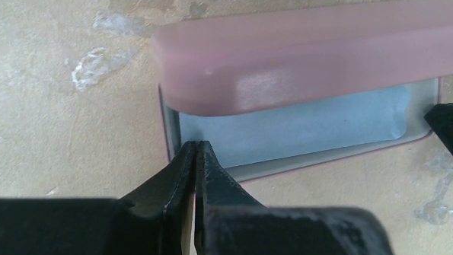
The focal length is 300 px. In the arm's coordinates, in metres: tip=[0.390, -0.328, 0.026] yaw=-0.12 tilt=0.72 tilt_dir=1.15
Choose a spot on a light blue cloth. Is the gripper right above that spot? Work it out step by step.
Light blue cloth: at (367, 117)
Where the gripper would land: (193, 143)
Offset right in the image ≈ 0.106 m
Offset up in the image ≈ 0.010 m
Image right, in the arm's axes = (cos(yaw), sin(yaw)) = (cos(-0.12), sin(-0.12)) = (0.993, -0.120)
Image up, in the arm's axes = (-sin(yaw), cos(yaw)) = (0.120, 0.993)
Move = offset right * image right + offset up * image up = 0.106 * (0.993, -0.120) + 0.010 * (0.120, 0.993) = (0.106, -0.003) m
Target = tip + move = (0.390, -0.328) + (0.106, -0.003) = (0.496, -0.331) m
Length of the move = sqrt(0.106^2 + (-0.003)^2) = 0.106 m
Lined up (within 0.02 m)? 0.106 >= 0.02, so no
